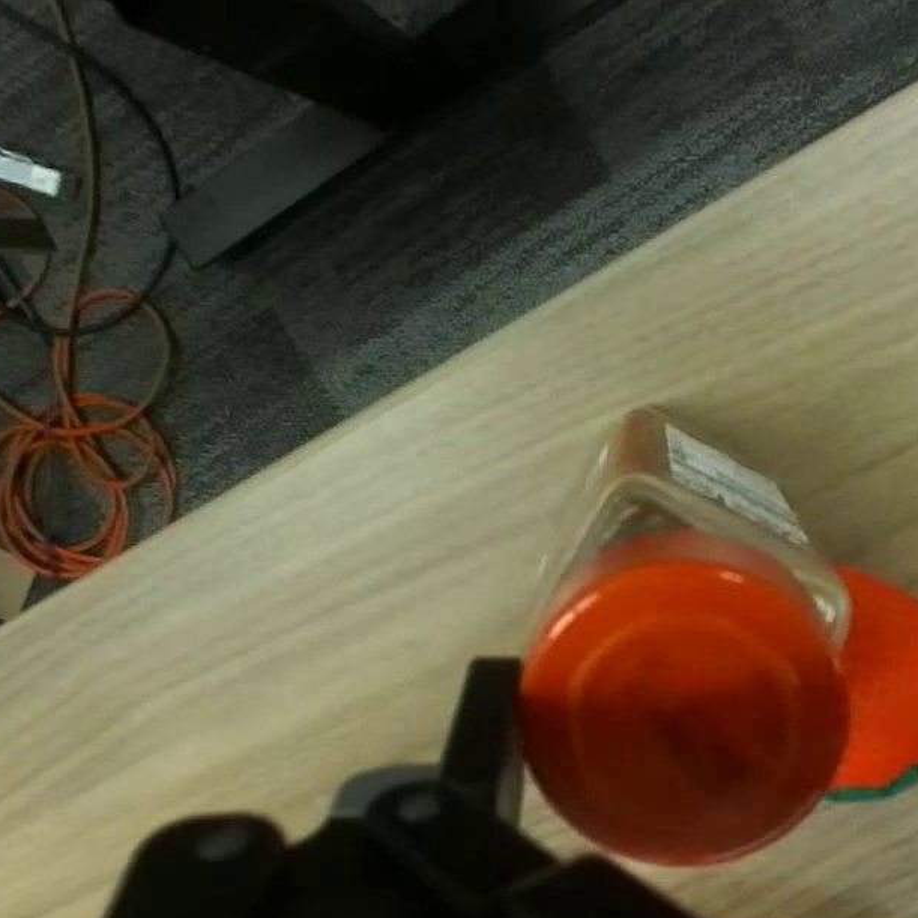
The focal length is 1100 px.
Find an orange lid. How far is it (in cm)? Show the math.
Pixel: (685, 697)
Opposite edges: (536, 773), (822, 630)
Apparent size = sqrt((822 - 536)^2 + (773 - 630)^2) = 320 px
True size: about 4.2 cm
Depth = focal length * true size / apparent size = 1100 * 4.2 / 320 = 14.4 cm
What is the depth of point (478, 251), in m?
1.253
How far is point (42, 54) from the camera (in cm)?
122.7
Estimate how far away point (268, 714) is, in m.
0.264
